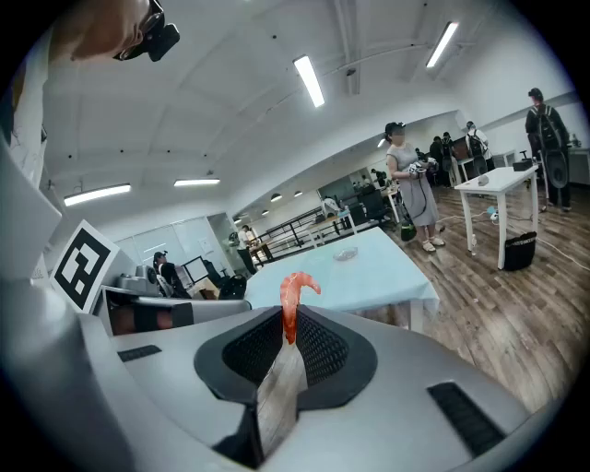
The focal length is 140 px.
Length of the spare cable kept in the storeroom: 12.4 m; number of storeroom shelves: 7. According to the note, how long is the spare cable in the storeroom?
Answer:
The spare cable is 12.4 m long.
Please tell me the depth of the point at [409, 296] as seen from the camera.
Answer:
Around 1.2 feet.
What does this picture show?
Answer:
It is a wide-angle view from a gripper camera, with an orange-red shrimp in front of a light blue table in a large room with several people.
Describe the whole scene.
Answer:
A fisheye camera looks out over grey and black gripper parts, with an orange-red shrimp at the center. Beyond it are a pale blue table, a smaller white table and several people in a bright room with white walls. The floor looks like wood, and long lights shine from the ceiling.
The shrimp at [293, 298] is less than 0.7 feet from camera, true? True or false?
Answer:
True.
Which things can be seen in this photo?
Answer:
A shrimp, gripper parts, a light blue table, a white table, a black-and-white square marker, people, ceiling lights and a wooden-look floor.
